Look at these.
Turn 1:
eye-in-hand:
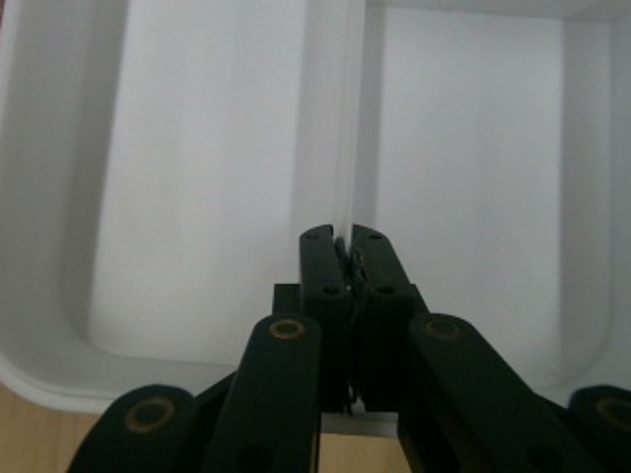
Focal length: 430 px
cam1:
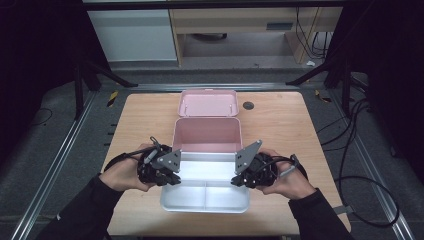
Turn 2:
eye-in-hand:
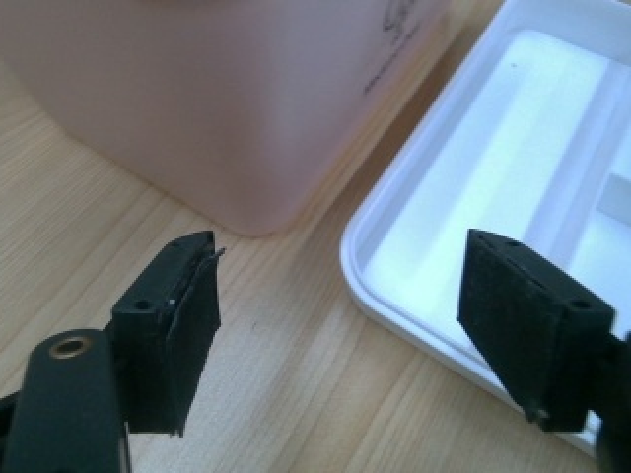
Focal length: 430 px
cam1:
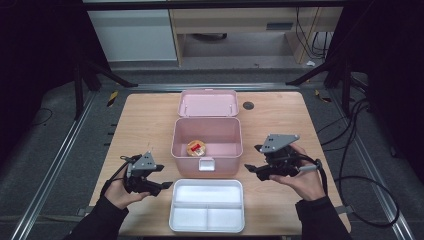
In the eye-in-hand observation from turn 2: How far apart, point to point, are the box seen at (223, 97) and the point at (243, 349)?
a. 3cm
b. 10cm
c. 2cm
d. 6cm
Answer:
b
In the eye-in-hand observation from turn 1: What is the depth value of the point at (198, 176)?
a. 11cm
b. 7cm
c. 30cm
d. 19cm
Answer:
d
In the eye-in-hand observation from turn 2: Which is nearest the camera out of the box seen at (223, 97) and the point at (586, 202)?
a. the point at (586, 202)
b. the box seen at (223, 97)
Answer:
b
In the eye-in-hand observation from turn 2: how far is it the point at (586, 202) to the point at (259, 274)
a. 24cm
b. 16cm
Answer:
b
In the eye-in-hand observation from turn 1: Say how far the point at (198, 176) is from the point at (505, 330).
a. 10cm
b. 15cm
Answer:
b
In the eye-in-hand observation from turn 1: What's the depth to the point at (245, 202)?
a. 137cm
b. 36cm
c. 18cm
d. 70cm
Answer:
c
